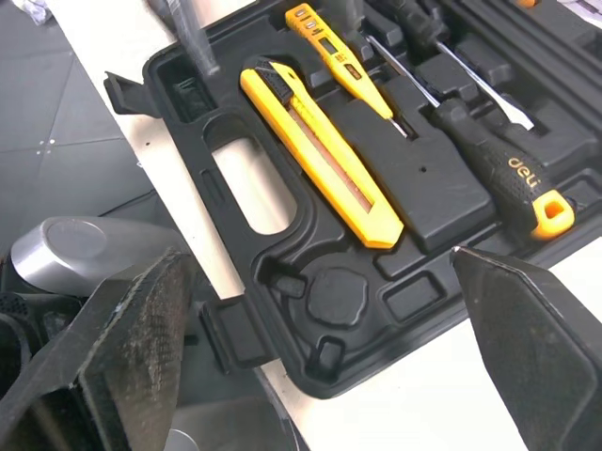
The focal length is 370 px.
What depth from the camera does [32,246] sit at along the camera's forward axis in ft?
1.304

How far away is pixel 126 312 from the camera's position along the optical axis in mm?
64

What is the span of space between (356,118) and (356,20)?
0.237ft

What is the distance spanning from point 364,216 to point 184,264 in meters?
0.101

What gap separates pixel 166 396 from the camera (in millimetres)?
73

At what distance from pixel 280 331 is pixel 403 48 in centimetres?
17.5

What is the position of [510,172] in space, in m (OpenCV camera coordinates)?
(0.096, -0.024, 0.169)

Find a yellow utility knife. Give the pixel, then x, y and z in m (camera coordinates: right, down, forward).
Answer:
(320, 155), at (0.010, -0.036, 0.188)

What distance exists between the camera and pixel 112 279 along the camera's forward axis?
72mm

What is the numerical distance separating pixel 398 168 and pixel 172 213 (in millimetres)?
147

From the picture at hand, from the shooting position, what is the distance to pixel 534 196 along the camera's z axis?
0.528 ft

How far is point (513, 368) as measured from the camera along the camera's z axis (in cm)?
7.4

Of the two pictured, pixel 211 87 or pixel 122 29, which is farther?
pixel 122 29

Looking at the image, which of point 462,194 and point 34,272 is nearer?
point 462,194

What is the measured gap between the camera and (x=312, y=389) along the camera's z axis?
148 mm

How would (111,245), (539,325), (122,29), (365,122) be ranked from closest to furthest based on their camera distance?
1. (539,325)
2. (365,122)
3. (122,29)
4. (111,245)

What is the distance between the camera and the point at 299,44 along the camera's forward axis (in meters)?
0.218

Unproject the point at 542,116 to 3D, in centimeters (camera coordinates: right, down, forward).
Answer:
(12.1, -5.5, 18.4)
